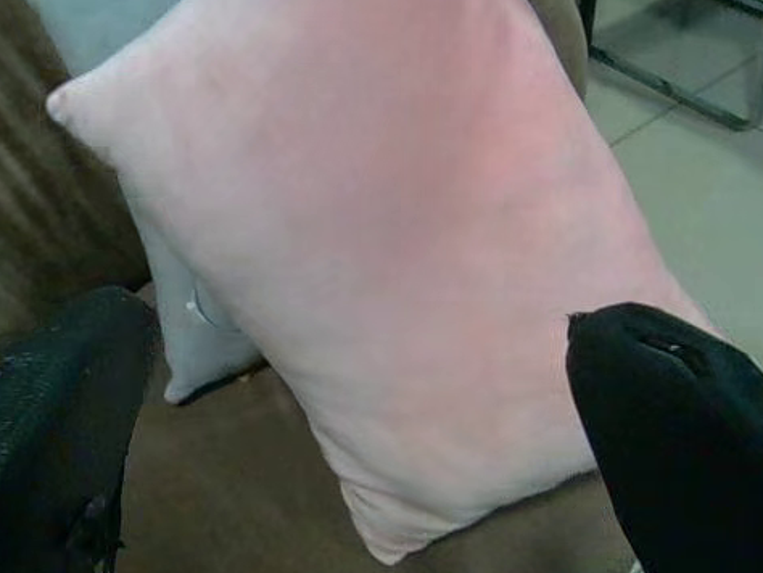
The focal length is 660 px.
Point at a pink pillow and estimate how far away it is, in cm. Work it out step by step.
Position in the image: (353, 131)
Opposite edges: (237, 319), (566, 79)
Size in pixels = √((566 - 237)² + (319 - 79)²) = 407 px
Real size ≈ 23.8 cm
Distance from the camera = focal length · real size / size in pixels = 660 · 23.8 / 407 = 38.6 cm
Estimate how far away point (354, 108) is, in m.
0.350
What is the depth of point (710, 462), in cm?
7.1
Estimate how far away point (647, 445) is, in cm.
8.1
